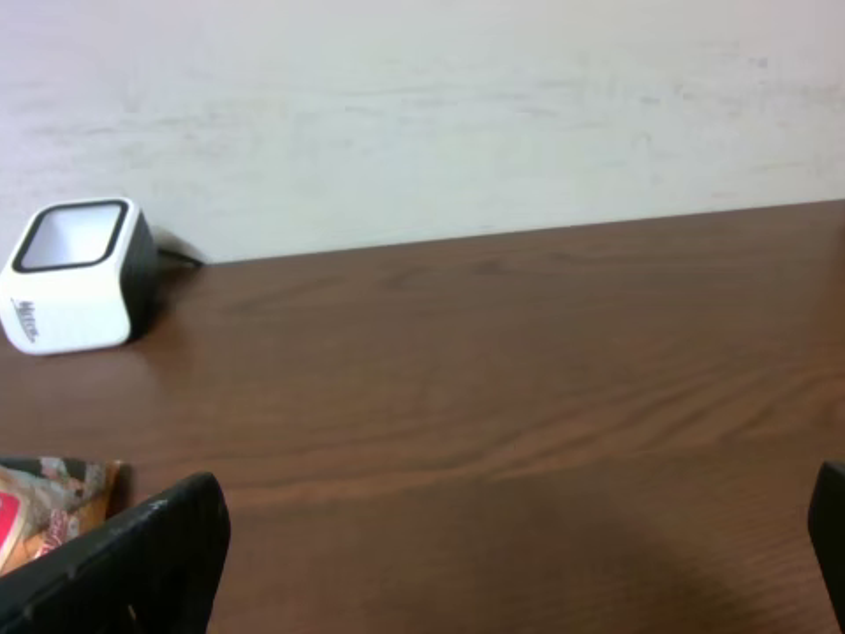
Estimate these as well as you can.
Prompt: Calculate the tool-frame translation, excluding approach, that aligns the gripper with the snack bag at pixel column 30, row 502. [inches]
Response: Left by 8.7 in and down by 4.6 in.

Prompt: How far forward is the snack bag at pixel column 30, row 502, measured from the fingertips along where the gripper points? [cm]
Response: 12.7 cm.

